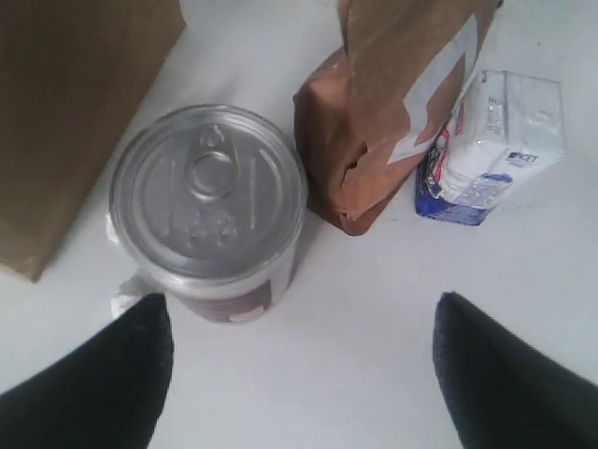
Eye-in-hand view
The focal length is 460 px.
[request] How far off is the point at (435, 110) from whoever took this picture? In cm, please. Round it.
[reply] 23 cm.
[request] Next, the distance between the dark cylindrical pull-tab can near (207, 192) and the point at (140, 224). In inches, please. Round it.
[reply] 1 in.
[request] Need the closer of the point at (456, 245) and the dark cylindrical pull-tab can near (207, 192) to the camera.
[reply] The dark cylindrical pull-tab can near (207, 192).
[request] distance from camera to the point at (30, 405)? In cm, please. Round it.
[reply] 7 cm.
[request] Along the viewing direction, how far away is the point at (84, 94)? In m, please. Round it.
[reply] 0.25 m.
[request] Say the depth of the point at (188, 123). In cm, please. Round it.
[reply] 19 cm.
